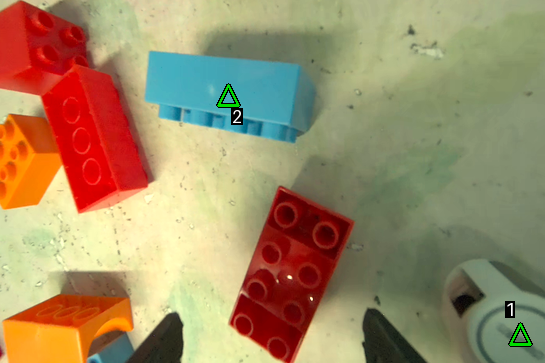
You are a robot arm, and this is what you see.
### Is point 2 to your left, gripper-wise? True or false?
True.

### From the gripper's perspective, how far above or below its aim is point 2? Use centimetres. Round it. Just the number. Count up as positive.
7

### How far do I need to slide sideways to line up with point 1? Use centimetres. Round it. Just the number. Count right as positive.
7

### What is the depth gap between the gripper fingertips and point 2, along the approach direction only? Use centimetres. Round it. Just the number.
4

